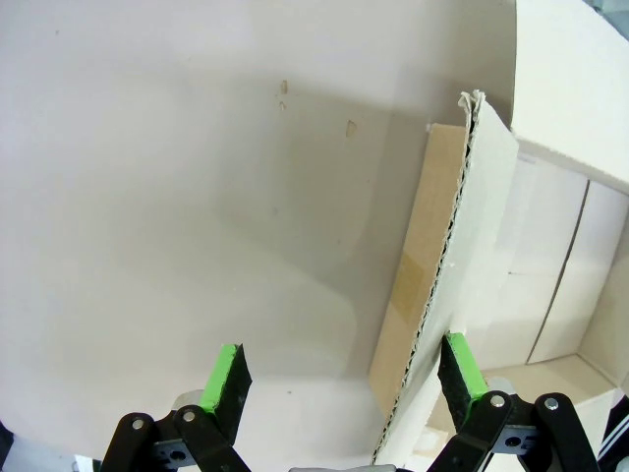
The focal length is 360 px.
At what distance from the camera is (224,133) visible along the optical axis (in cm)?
24.4

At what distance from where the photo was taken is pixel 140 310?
0.276 metres

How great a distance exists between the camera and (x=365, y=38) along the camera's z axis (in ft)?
0.781

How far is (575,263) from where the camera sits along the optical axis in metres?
0.352

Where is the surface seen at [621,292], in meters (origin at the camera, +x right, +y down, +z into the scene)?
(0.417, 0.069, 0.350)

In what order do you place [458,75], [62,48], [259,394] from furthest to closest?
[259,394]
[458,75]
[62,48]

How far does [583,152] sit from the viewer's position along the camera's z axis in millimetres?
199

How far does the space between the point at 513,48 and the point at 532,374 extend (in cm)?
37.6

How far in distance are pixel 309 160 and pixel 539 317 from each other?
0.331 meters

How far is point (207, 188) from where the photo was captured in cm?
25.5

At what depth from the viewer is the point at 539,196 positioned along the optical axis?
0.311 metres

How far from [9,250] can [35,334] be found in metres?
0.088

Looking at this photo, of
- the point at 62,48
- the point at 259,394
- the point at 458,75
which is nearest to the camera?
the point at 62,48

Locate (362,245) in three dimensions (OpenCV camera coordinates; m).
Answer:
(0.039, 0.003, 0.293)

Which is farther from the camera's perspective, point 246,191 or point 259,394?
point 259,394

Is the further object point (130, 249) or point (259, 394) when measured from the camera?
point (259, 394)

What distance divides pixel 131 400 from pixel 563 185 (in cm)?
50.5

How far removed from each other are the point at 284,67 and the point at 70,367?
338 millimetres

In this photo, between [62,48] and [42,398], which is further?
[42,398]

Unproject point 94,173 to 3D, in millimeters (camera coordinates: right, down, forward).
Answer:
(-168, -52, 234)

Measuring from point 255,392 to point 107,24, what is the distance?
0.350 m

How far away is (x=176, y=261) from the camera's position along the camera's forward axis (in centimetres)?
26.9

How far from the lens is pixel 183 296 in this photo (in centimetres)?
27.9
